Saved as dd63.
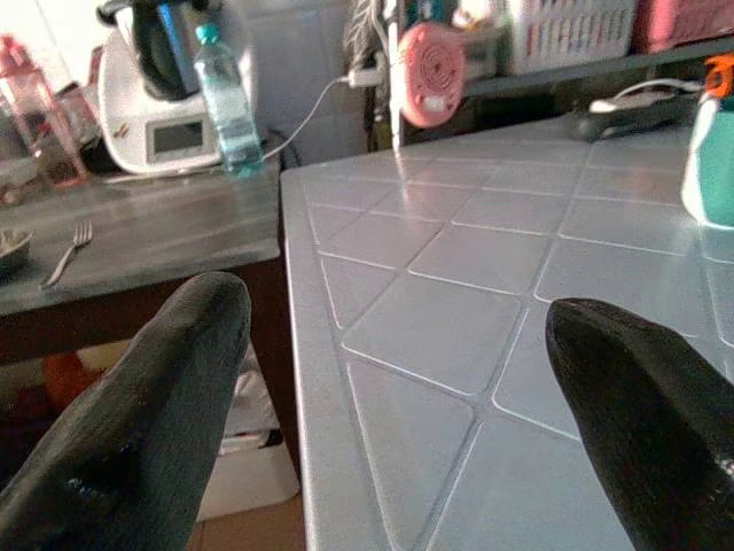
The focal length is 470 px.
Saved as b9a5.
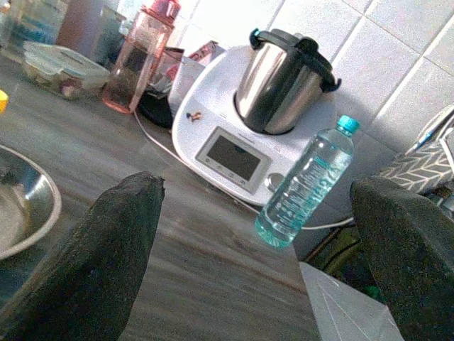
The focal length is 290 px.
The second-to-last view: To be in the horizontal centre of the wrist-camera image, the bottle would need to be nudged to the right.
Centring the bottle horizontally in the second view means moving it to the left.
